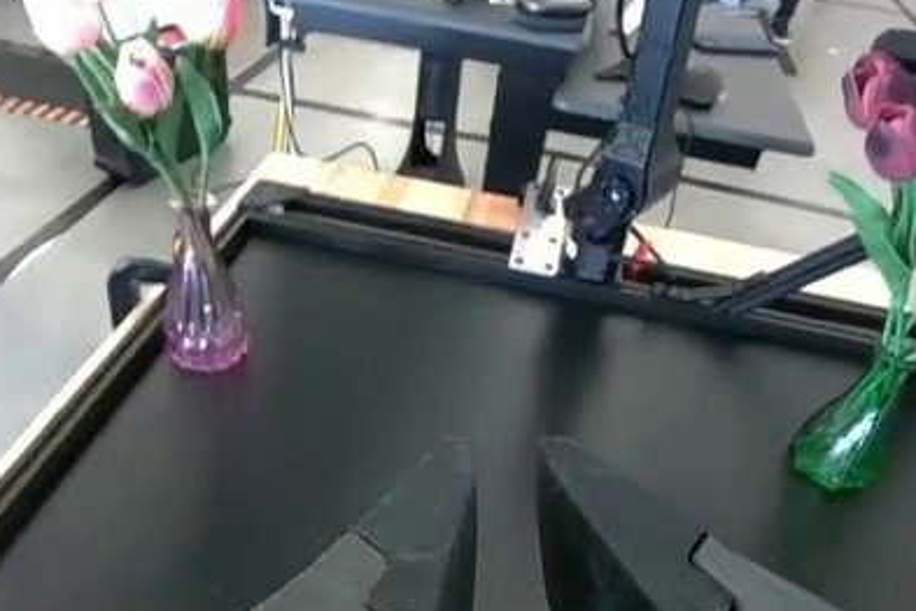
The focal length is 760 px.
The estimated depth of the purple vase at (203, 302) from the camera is 0.602 meters.
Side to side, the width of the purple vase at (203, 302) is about 0.051 meters.
